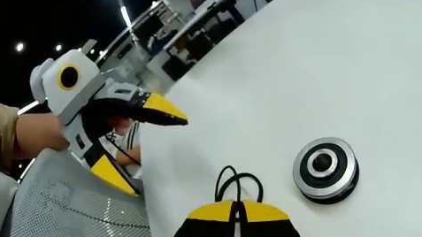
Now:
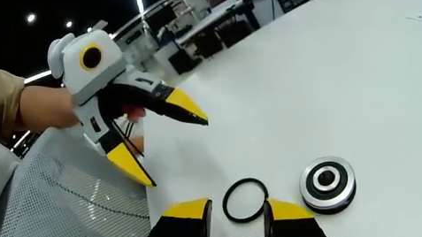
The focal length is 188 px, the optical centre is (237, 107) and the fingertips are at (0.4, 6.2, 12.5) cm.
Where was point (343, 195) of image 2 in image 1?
[343, 179]
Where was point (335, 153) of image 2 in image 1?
[330, 134]
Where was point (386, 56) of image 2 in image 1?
[373, 26]
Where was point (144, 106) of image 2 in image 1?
[127, 116]
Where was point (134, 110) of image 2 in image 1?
[120, 122]
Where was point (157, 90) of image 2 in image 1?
[134, 98]
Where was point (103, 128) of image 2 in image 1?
[87, 144]
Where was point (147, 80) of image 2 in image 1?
[125, 90]
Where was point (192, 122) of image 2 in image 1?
[172, 124]
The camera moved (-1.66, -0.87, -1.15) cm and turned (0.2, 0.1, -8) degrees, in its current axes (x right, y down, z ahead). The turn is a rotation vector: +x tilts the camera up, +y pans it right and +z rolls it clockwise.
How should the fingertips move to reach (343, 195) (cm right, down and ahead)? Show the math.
Same point in image 1: (343, 179)
Lens distortion: too large to triangulate
Estimated depth ≈ 10.2 cm
Right of the camera ≈ 7.1 cm
Down from the camera ≈ 5.9 cm
From the fingertips = (right, down, depth) - fingertips = (7.1, 5.9, 10.2) - (0.4, 6.2, 12.5) = (6.7, -0.3, -2.3) cm
Between the fingers? no
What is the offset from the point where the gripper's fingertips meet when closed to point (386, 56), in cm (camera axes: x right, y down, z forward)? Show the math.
Same point in image 1: (373, 26)
Lens distortion: too large to triangulate
Estimated depth ≈ 19.9 cm
Right of the camera ≈ 21.4 cm
Down from the camera ≈ -7.3 cm
From the fingertips = (right, down, depth) - fingertips = (21.4, -7.3, 19.9) - (0.4, 6.2, 12.5) = (21.0, -13.5, 7.4) cm
Between the fingers? no
